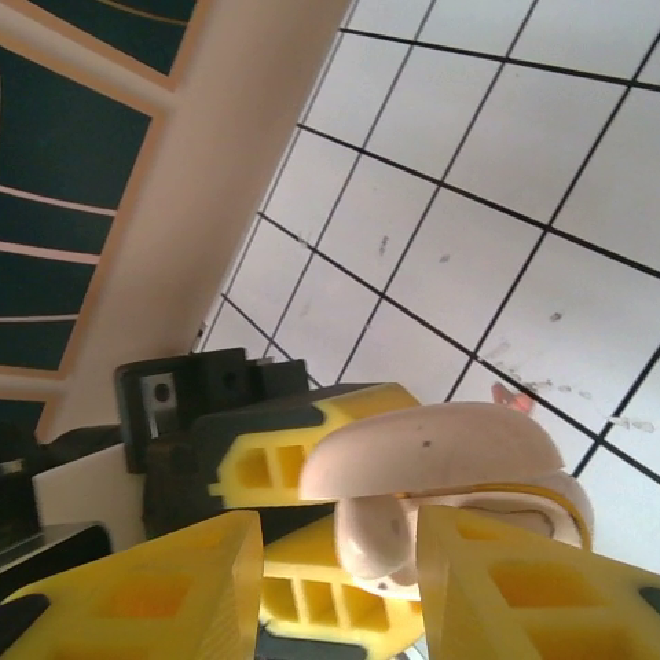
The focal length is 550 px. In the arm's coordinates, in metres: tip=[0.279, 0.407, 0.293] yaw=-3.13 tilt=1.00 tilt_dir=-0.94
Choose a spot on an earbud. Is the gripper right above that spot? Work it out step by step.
Earbud: pixel (374, 536)
Going straight down, the gripper lands at: (412, 529)
Offset right in the picture: about -0.007 m
Offset up in the picture: about -0.001 m
Picture right, in the arm's axes = (cos(yaw), sin(yaw)) = (cos(-3.13), sin(-3.13)) = (-1.000, -0.012)
Picture up, in the arm's axes = (-sin(yaw), cos(yaw)) = (0.012, -1.000)
Move = offset right * picture right + offset up * picture up = -0.007 * (-1.000, -0.012) + (-0.001) * (0.012, -1.000) = (0.007, 0.001) m
Target = tip + move = (0.279, 0.407) + (0.007, 0.001) = (0.286, 0.408) m
Distance to move = sqrt(0.007^2 + 0.001^2) = 0.007 m
Lined up (within 0.02 m)? 0.007 < 0.02, so yes
